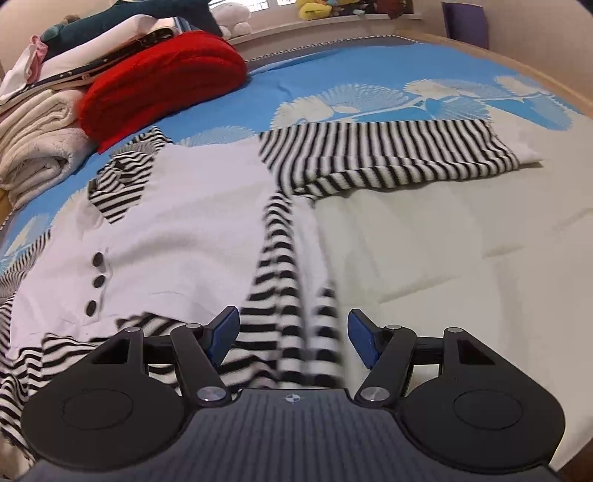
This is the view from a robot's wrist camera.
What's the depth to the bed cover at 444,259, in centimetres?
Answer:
About 21.4 centimetres.
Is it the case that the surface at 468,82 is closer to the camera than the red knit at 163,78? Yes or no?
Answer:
yes
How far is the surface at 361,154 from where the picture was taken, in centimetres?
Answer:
Maybe 32.4 centimetres.
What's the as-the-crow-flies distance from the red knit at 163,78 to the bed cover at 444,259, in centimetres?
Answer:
It's about 87.0 centimetres.
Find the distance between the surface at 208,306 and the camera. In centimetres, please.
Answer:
Around 21.8 centimetres.
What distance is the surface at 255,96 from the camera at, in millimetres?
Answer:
Its depth is about 656 millimetres.
